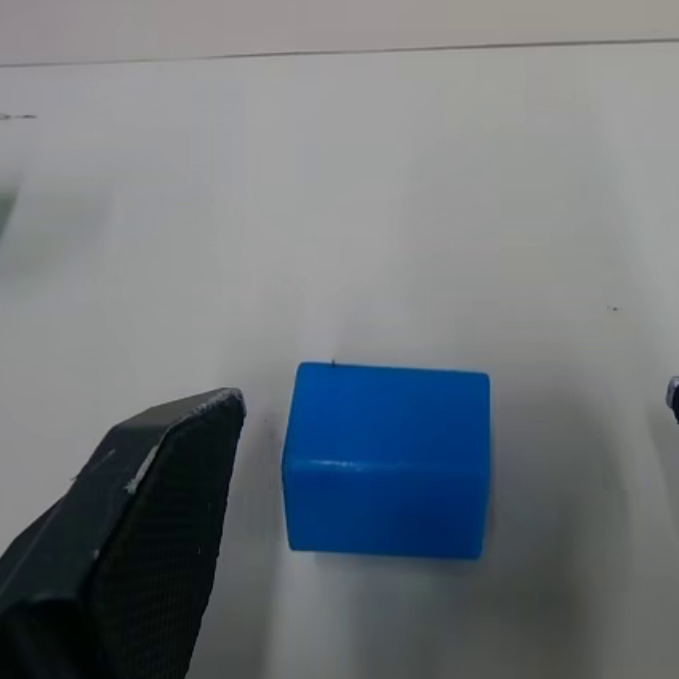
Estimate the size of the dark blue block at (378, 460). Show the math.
Physical span ≈ 2.9 cm
Edges: (282, 454), (490, 467)
Span in the image = √((490 - 282)² + (467 - 454)²) = 208 px
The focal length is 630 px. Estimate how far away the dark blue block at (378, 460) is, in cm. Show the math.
Distance from the camera = focal length × physical span / span in the image = 630 × 2.9 / 208 = 8.8 cm
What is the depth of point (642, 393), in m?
0.12
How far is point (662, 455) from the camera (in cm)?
11.4
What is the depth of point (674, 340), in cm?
12.7
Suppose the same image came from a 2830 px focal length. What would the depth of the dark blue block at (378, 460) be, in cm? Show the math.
Distance from the camera = focal length × physical span / span in the image = 2830 × 2.9 / 208 = 39.5 cm
